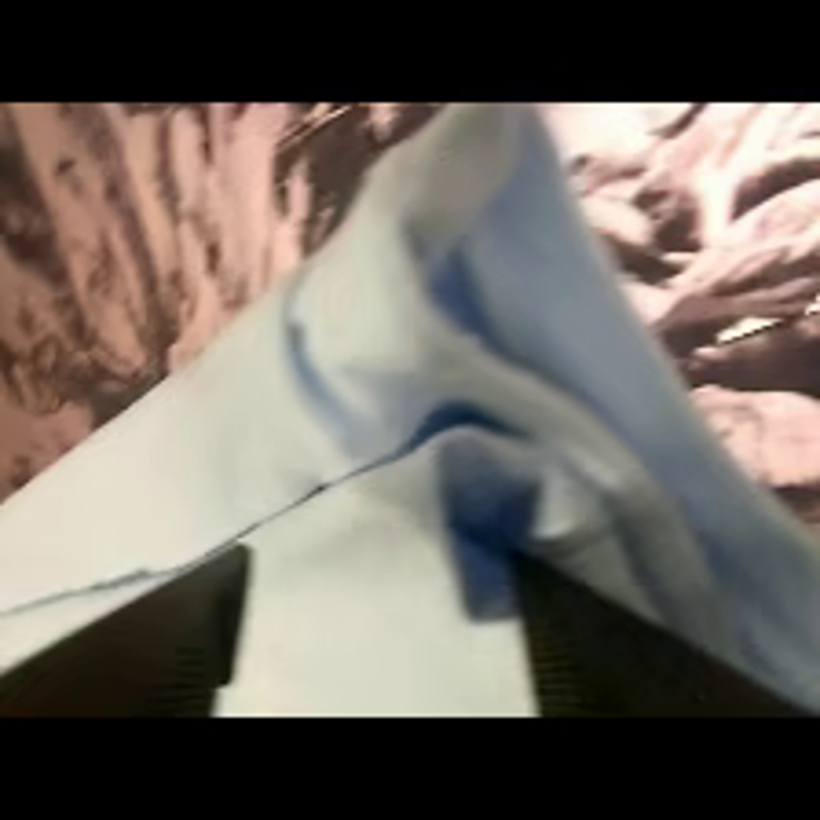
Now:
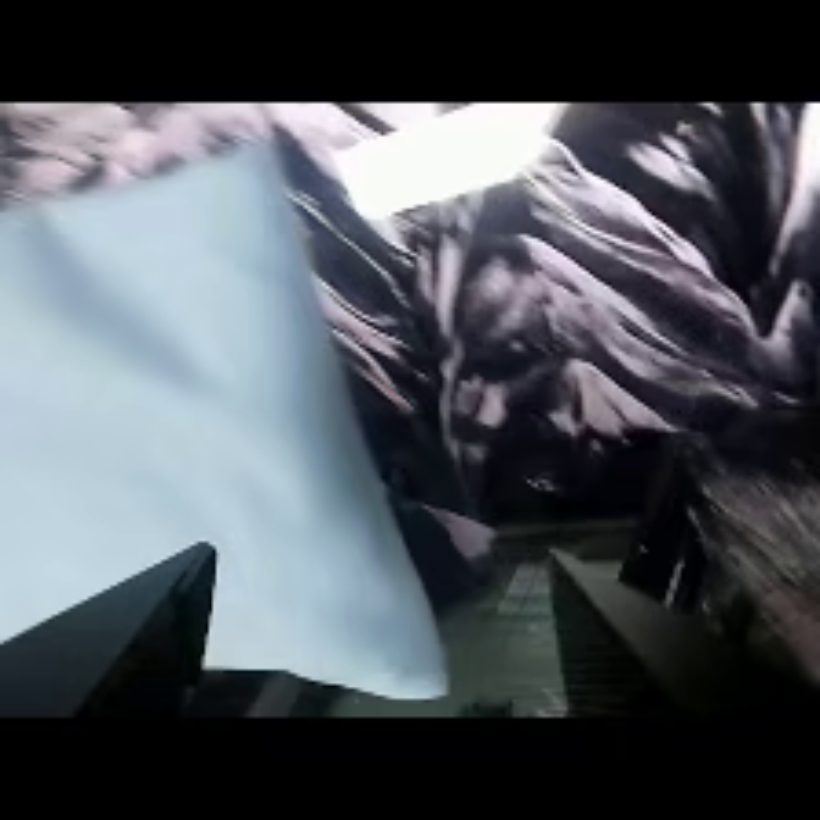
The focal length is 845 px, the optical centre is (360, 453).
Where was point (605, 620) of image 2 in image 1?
on the gripper
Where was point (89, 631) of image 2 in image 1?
on the gripper
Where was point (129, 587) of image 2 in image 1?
on the gripper
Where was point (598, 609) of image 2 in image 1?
on the gripper
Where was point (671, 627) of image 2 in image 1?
on the gripper
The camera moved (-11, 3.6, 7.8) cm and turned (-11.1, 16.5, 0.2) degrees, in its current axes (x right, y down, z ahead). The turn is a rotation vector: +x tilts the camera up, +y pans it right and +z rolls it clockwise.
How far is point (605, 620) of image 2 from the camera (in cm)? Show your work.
In image 1: it moves with the camera, so can't triangulate
Estimated depth ≈ 13.3 cm
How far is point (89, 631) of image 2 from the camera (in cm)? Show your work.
In image 1: it moves with the camera, so can't triangulate
Estimated depth ≈ 12.2 cm
